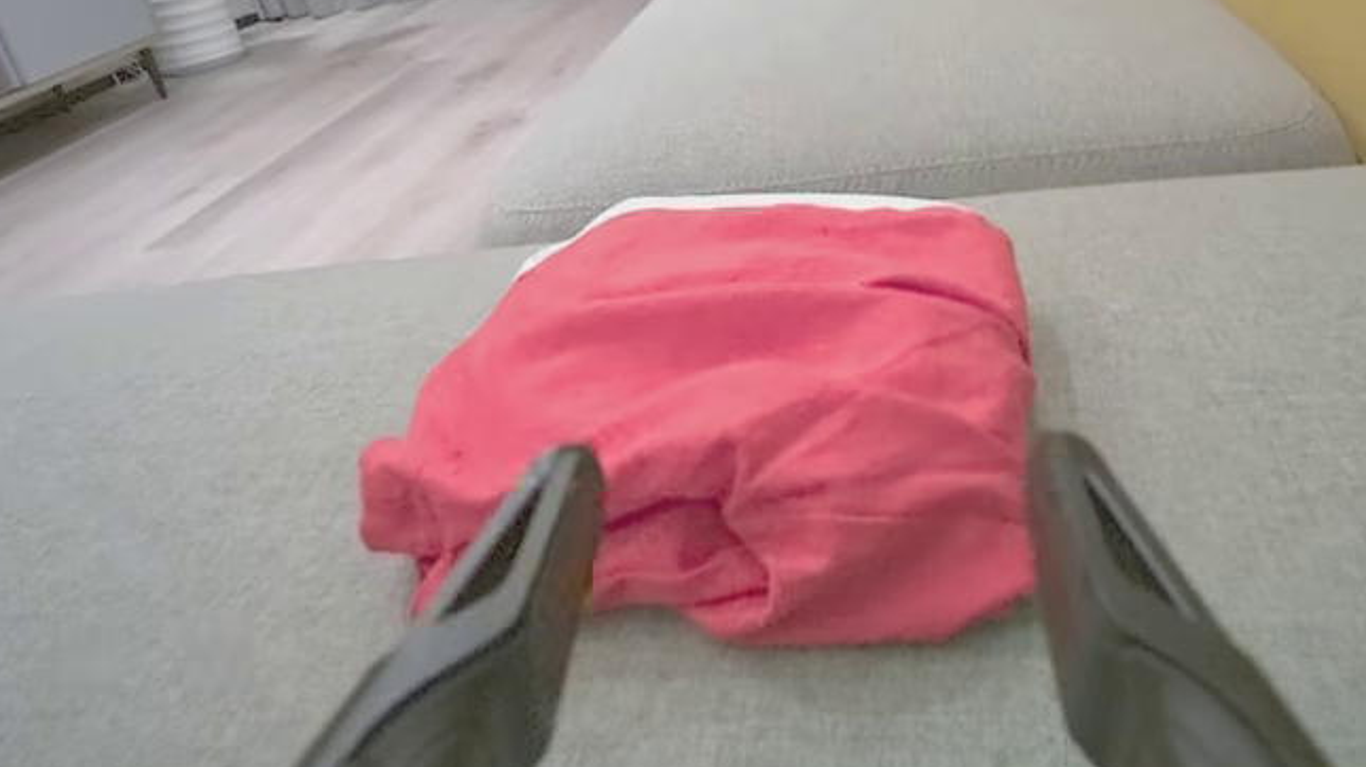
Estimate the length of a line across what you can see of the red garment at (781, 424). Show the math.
Actual size: about 14.9 cm
Edge pixels: (414, 420), (1028, 427)
Size in the image = sqrt((1028 - 414)^2 + (427 - 420)^2) = 614 px
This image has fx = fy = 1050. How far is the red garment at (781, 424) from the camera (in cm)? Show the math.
Distance from the camera = focal length * actual size / size in the image = 1050 * 14.9 / 614 = 25.5 cm
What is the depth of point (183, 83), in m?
3.031
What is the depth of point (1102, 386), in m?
0.291
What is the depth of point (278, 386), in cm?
36.8
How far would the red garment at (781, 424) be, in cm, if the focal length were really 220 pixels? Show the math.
Distance from the camera = focal length * actual size / size in the image = 220 * 14.9 / 614 = 5.3 cm
